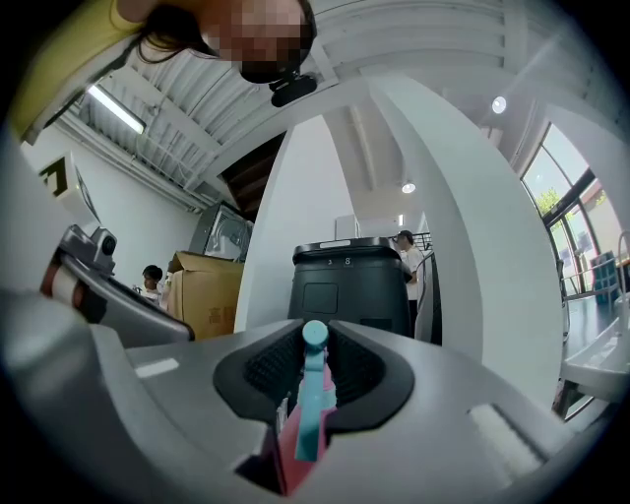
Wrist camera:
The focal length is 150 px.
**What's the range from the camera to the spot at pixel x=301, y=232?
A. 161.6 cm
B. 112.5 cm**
B.

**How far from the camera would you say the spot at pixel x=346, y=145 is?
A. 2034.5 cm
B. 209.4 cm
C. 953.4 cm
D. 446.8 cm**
D.

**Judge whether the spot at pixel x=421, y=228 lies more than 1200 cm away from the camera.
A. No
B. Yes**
A.

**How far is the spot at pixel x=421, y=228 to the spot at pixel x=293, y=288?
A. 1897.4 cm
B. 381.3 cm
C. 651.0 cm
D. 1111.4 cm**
C.

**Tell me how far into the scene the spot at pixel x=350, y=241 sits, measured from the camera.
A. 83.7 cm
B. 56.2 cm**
B.

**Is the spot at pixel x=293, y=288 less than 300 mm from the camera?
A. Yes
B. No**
B.

